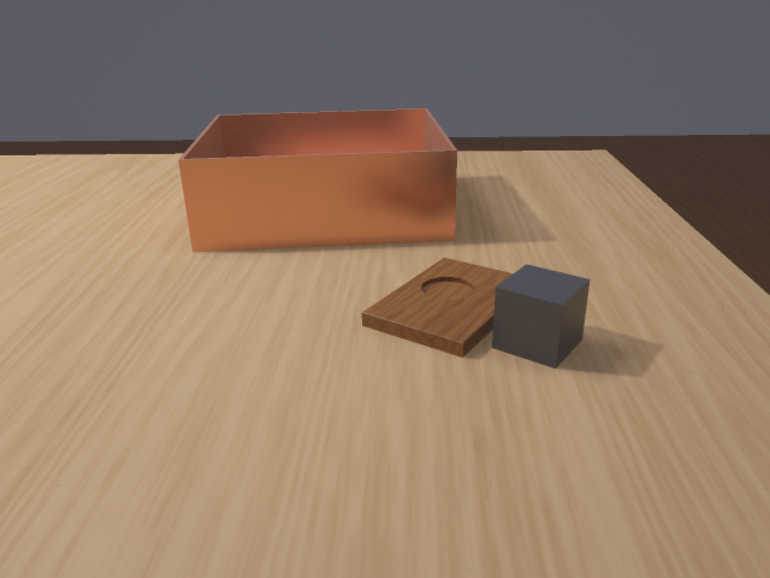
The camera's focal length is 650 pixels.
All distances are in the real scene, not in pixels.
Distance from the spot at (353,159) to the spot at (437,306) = 5.7 inches
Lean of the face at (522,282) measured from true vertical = 90 degrees
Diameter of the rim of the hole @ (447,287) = 1.3 inches
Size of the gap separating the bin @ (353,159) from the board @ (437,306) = 2.1 inches
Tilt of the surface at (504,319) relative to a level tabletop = 90 degrees
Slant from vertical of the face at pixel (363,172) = 0 degrees
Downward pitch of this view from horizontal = 25 degrees
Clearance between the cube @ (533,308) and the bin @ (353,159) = 5.3 inches
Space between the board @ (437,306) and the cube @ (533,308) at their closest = 0.3 inches
